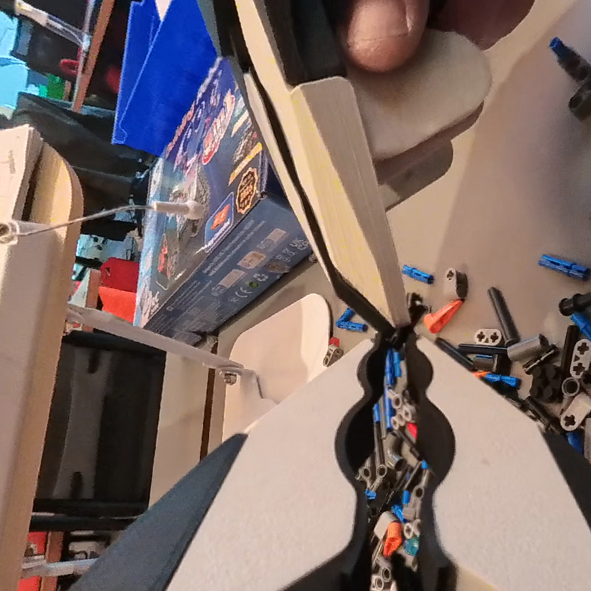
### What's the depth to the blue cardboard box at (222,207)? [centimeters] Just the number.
38.8

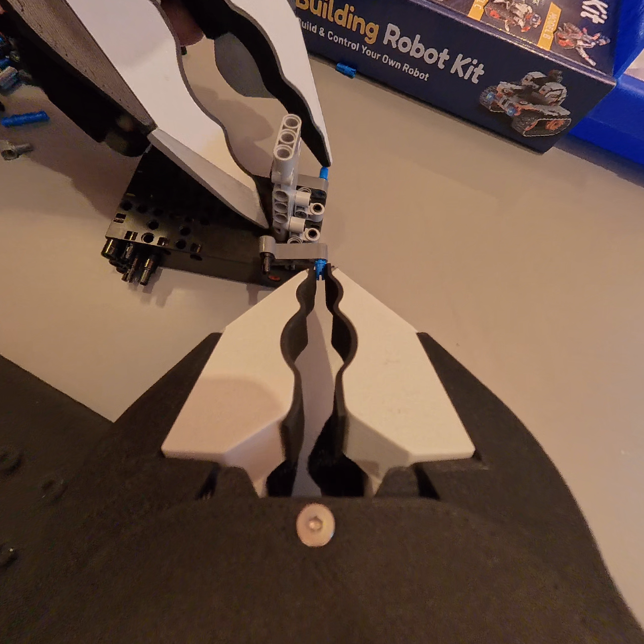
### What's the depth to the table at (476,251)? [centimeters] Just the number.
21.2

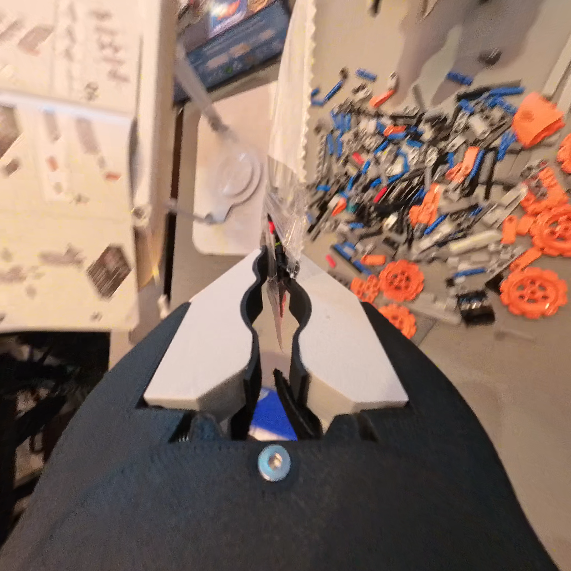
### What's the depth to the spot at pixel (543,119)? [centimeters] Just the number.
20.8

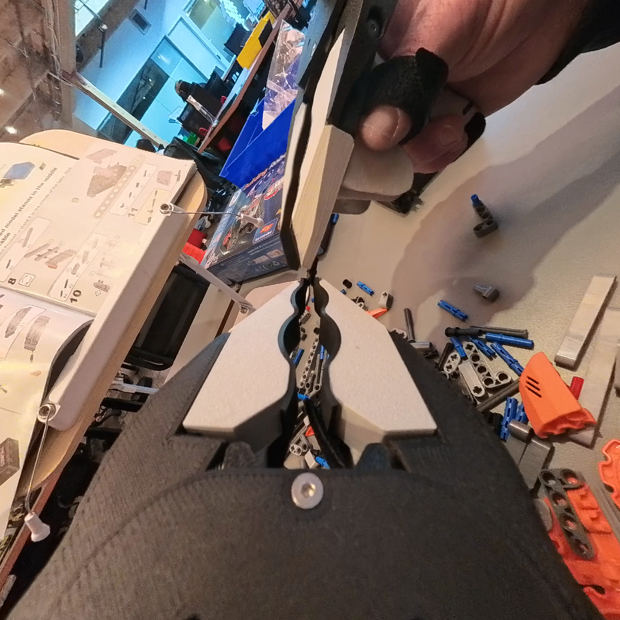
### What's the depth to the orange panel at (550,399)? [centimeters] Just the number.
12.8

